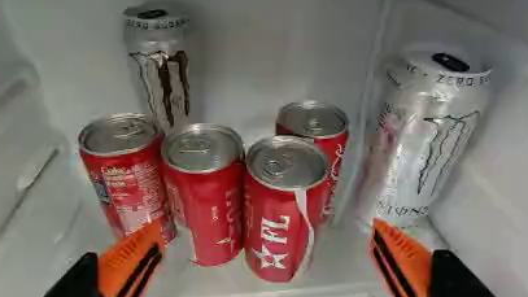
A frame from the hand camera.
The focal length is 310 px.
width of the red can seen at column 287, row 167?
(A) 5.0 cm
(B) 7.5 cm
(C) 3.3 cm
Answer:
(A) 5.0 cm
What's the real length of the red can seen at column 287, row 167, longest dimension?
(A) 10.9 cm
(B) 23.0 cm
Answer:
(A) 10.9 cm
Can you tell how far the tall silver can seen at column 437, row 83 is from the camera?
(A) 18.8 cm
(B) 10.0 cm
Answer:
(A) 18.8 cm
Where along the depth axis is the red can seen at column 287, row 167, counting from the camera?
(A) 19.5 cm
(B) 32.6 cm
Answer:
(A) 19.5 cm
